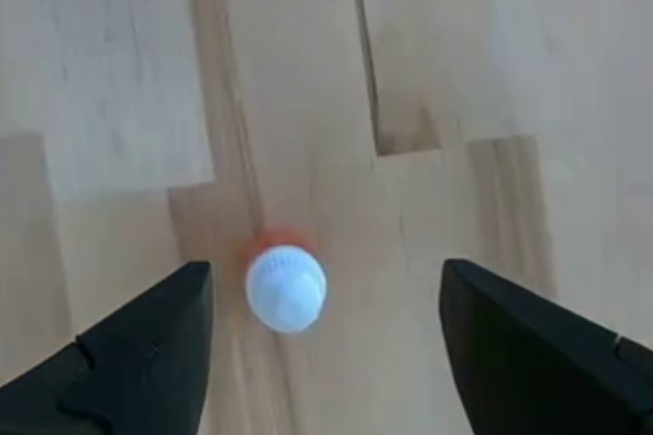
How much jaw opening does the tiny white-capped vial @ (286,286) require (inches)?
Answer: The tiny white-capped vial @ (286,286): about 0.7 inches.
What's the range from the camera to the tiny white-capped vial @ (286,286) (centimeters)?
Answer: Somewhere near 12.8 centimeters.
